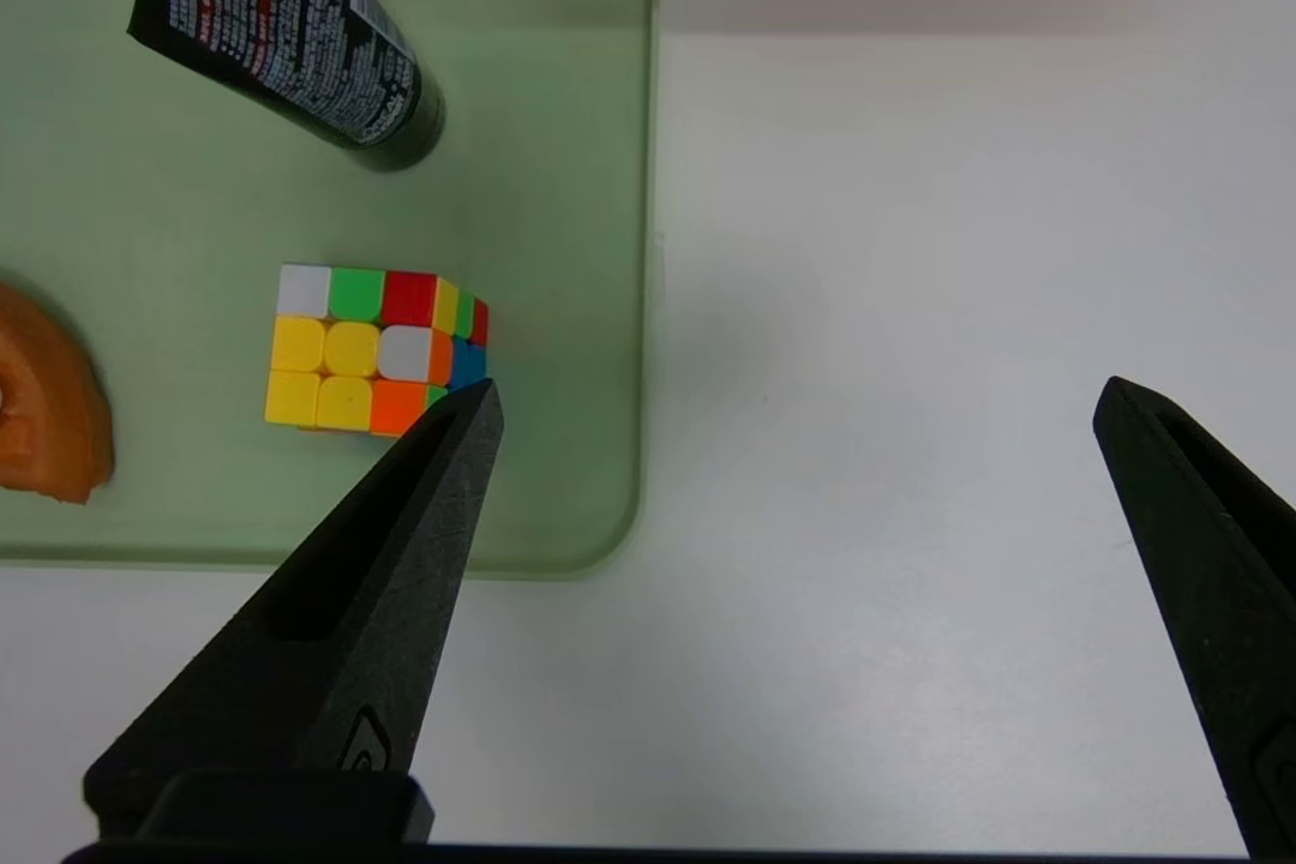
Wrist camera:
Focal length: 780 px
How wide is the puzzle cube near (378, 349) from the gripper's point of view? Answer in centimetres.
I'd estimate 7.4 cm.

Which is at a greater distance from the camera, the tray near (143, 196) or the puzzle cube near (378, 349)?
Farther: the tray

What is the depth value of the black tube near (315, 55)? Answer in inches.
9.7 in.

